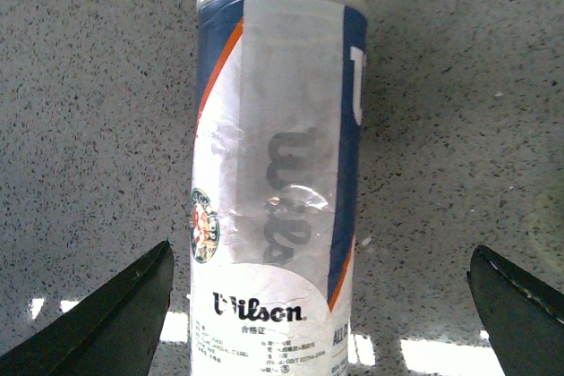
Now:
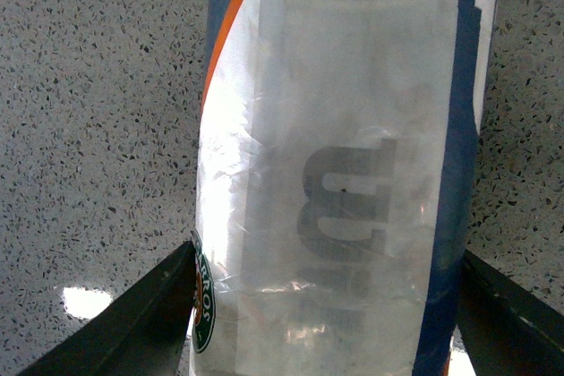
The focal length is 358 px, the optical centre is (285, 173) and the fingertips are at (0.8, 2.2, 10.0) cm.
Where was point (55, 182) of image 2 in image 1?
[76, 173]
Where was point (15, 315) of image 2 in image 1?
[44, 278]
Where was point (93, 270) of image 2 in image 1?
[107, 239]
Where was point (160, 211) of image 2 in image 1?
[158, 191]
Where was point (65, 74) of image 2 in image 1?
[83, 92]
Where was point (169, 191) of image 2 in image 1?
[165, 176]
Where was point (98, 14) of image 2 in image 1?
[108, 48]
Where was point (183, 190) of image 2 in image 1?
[175, 175]
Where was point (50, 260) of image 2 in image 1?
[72, 233]
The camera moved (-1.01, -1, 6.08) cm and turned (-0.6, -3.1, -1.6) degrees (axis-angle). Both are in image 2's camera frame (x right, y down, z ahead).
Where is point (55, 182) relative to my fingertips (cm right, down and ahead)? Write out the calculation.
Match in image 1: (76, 173)
Lens distortion: small
Corrected for the turn = (76, 173) rotated by (0.6, 3.1, 1.6) degrees = (101, 164)
Parallax in x = 101 - 55 = 46 px
Pixels from centre = 101 - 285 = -184 px
Depth = (focal length * move right - pixels from centre * move ahead) / parallax = (358 * (-1.01) - (-184) * 6.08) / 46 = (-361.58 - (-1118.72)) / 46 = 757.14 / 46 = 16.5 cm
Right of the camera: about -10.8 cm
Down from the camera: about 0.4 cm
From the fingertips = (right, down, depth) - fingertips = (-10.8, 0.4, 16.5) - (0.8, 2.2, 10.0) = (-11.6, -1.8, 6.5) cm
Between the fingers? no
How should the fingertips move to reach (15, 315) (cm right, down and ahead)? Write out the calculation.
Match in image 1: (44, 278)
Lens distortion: small
Corrected for the turn = (44, 278) rotated by (0.6, 3.1, 1.6) degrees = (69, 264)
Parallax in x = 69 - 15 = 54 px
Pixels from centre = 69 - 285 = -216 px
Depth = (focal length * move right - pixels from centre * move ahead) / parallax = (358 * (-1.01) - (-216) * 6.08) / 54 = (-361.58 - (-1313.28)) / 54 = 951.7 / 54 = 17.6 cm
Right of the camera: about -13.5 cm
Down from the camera: about 7.1 cm
From the fingertips = (right, down, depth) - fingertips = (-13.5, 7.1, 17.6) - (0.8, 2.2, 10.0) = (-14.3, 4.9, 7.6) cm
Between the fingers? no
